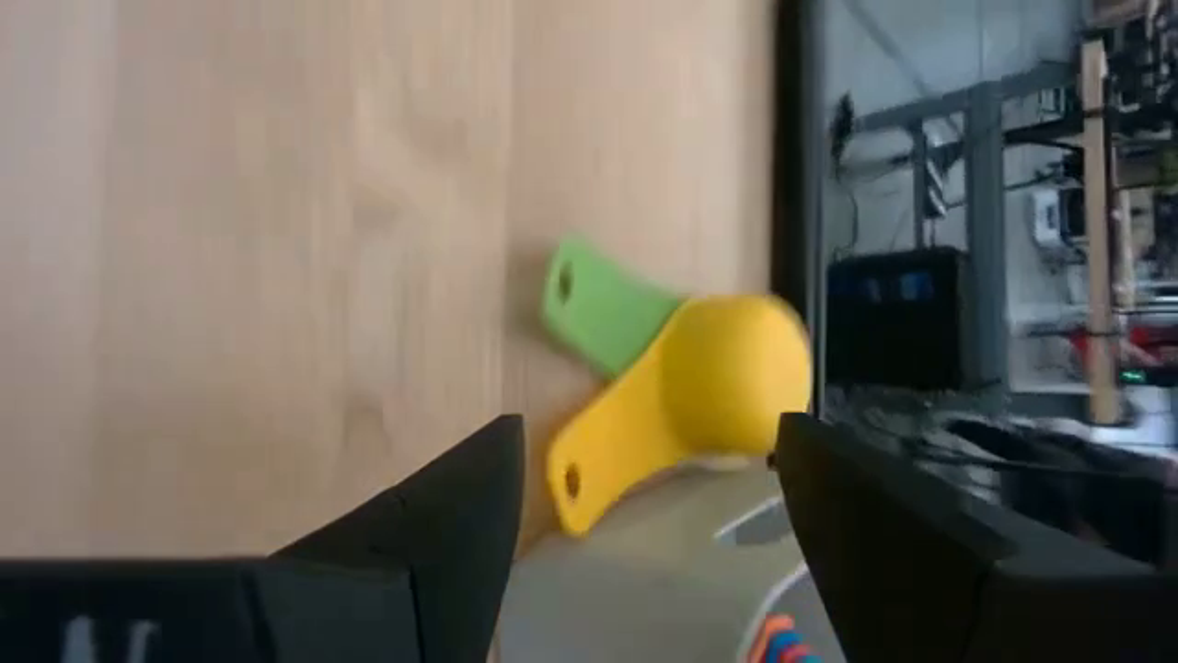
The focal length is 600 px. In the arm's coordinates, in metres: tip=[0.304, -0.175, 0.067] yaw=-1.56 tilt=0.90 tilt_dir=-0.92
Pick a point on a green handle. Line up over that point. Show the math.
Green handle: pixel (608, 312)
Going straight down, the gripper lands at: (447, 426)
Error right in the image ≈ 0.058 m
Error up in the image ≈ 0.036 m
Image right, in the arm's axes = (cos(yaw), sin(yaw)) = (cos(-1.56), sin(-1.56)) = (0.011, -1.000)
Image up, in the arm's axes = (-sin(yaw), cos(yaw)) = (1.000, 0.011)
Move = error right × image right + error up × image up = 0.058 × (0.011, -1.000) + 0.036 × (1.000, 0.011) = (0.037, -0.058) m
Target = tip + move = (0.304, -0.175) + (0.037, -0.058) = (0.341, -0.233) m
Length of the move = √(0.037² + (-0.058)²) = 0.069 m
Lined up to begin with (within 0.02 m)? 0.069 ≥ 0.02, so no
